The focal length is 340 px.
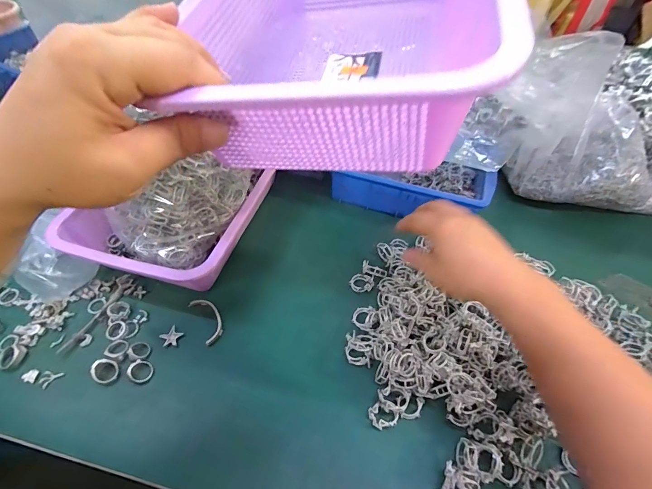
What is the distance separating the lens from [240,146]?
197 mm

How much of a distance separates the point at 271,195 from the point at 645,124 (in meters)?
0.67

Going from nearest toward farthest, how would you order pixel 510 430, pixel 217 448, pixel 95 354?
1. pixel 510 430
2. pixel 217 448
3. pixel 95 354

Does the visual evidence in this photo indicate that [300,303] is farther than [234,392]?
Yes

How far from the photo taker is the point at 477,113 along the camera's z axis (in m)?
0.66

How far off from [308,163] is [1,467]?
117.0 centimetres

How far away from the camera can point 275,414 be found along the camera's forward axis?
373 mm

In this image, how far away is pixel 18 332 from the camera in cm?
40.0

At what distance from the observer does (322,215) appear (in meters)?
0.56

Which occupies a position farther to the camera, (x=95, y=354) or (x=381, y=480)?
(x=95, y=354)

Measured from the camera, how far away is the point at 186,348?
403 millimetres

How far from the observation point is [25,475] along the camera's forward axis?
0.86 metres

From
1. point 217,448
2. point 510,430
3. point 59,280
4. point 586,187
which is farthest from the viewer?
point 586,187

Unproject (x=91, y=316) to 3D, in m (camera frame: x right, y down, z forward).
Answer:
(-0.288, 0.088, 0.422)

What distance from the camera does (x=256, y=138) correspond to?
0.613 ft

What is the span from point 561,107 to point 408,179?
240mm

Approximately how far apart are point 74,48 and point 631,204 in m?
0.69

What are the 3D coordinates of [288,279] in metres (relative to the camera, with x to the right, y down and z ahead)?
(-0.052, 0.048, 0.479)

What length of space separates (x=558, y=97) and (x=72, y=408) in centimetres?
74.4

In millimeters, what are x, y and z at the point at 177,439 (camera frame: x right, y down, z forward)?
(-153, 201, 353)

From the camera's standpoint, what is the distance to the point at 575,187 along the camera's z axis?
0.51 m

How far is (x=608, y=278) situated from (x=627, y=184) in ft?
0.48

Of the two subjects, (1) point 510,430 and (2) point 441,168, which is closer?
(1) point 510,430
